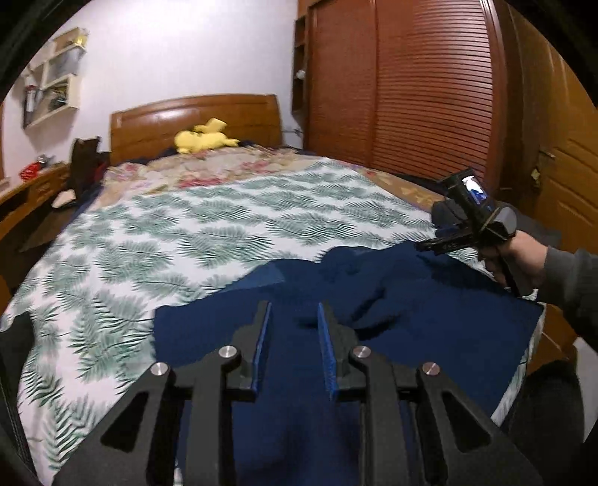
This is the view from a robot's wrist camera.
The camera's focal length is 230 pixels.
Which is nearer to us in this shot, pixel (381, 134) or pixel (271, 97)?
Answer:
Pixel (381, 134).
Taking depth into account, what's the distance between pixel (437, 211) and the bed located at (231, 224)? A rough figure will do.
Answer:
Approximately 53 cm.
